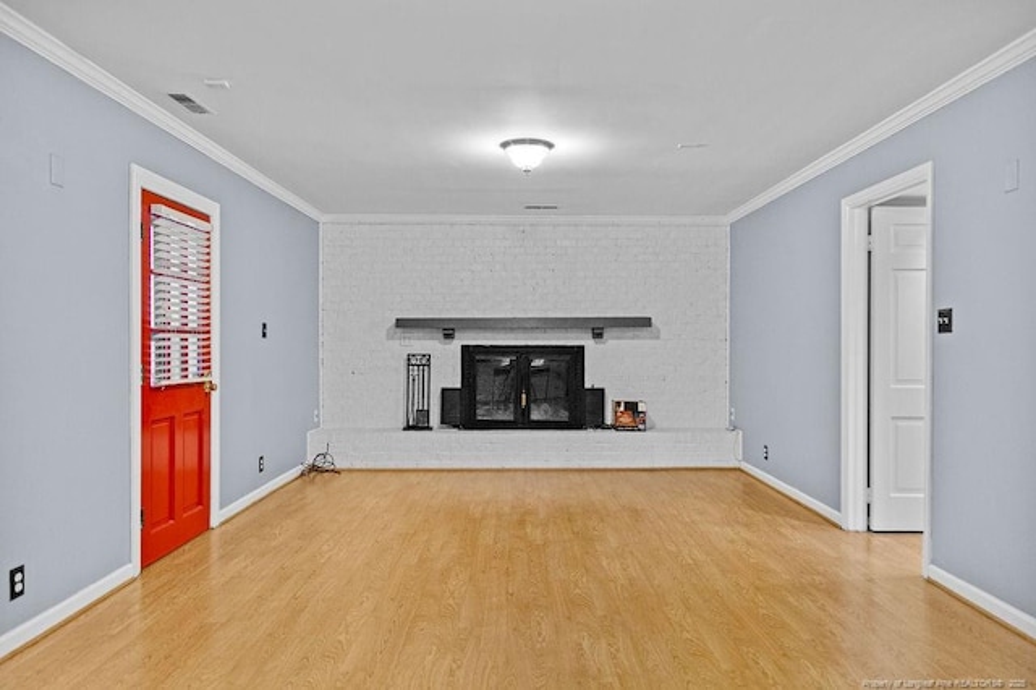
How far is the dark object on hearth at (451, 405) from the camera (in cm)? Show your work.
Edges: (450, 387), (450, 427)
Actual size ≈ 41.6 cm
Size in the image = 427 - 387 = 40 px
Focal length ≈ 790 px
Depth = focal length * actual size / size in the image = 790 * 41.6 / 40 = 821.6 cm
